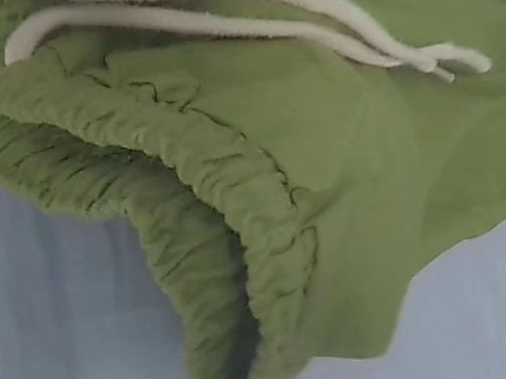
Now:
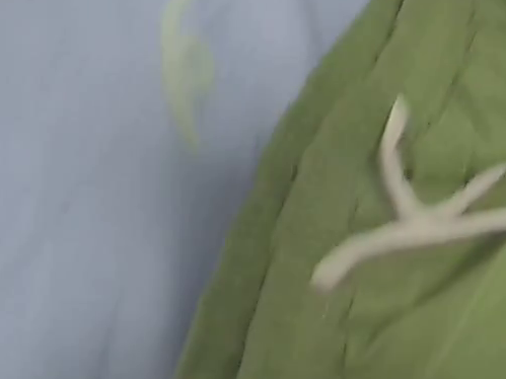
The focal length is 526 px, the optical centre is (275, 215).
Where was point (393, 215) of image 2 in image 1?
moved
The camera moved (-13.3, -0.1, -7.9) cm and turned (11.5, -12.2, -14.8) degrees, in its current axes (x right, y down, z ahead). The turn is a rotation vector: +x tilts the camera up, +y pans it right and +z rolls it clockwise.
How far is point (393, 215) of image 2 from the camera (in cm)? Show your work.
In image 1: it moved, so can't triangulate
Depth: about 18.7 cm
